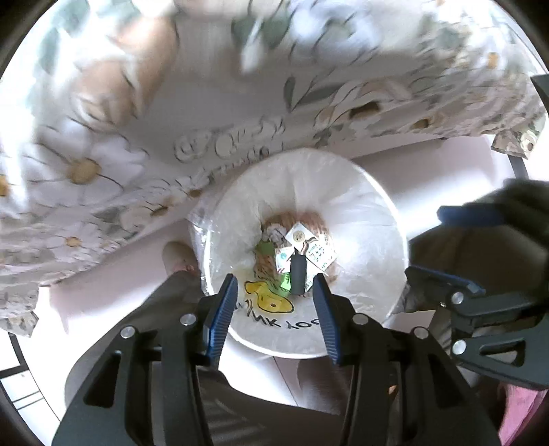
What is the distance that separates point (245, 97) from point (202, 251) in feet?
0.555

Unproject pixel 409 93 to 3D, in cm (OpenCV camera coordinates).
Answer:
(10.5, -10.7, 11.7)

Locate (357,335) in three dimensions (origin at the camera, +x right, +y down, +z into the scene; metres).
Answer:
(0.031, 0.042, 0.070)

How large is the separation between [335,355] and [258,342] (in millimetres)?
184

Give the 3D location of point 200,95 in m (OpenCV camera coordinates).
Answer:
(-0.036, -0.062, 0.080)

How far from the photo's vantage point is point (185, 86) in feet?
0.228

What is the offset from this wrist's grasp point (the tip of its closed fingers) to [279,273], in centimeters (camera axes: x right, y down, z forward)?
(0.5, 6.3, 32.3)

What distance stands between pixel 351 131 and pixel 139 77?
0.199 metres

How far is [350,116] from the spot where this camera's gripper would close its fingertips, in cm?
14.8

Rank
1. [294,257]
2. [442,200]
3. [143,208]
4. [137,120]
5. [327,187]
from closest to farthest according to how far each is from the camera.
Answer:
1. [137,120]
2. [143,208]
3. [327,187]
4. [294,257]
5. [442,200]

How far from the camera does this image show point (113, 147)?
0.076m

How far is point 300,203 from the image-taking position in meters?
0.406

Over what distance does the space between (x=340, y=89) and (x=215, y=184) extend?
0.160m

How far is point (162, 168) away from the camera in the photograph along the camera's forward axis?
0.415 feet

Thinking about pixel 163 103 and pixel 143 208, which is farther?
pixel 143 208

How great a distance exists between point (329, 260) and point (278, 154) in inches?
11.64

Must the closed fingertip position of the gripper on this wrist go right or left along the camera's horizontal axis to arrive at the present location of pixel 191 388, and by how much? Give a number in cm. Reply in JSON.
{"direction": "left", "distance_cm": 2.4}

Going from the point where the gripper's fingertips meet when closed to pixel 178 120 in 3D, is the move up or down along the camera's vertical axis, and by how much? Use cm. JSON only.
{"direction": "up", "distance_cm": 9.0}

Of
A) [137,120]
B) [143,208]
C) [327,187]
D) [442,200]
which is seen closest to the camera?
[137,120]

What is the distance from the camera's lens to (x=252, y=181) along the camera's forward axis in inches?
9.85

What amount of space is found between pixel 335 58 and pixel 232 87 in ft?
0.181

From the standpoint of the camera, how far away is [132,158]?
0.309 ft

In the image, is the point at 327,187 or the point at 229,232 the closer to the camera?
the point at 229,232

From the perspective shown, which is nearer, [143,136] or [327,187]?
[143,136]

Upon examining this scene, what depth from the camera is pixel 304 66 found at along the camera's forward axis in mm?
82

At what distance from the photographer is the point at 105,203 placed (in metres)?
0.123

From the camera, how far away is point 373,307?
0.246 meters
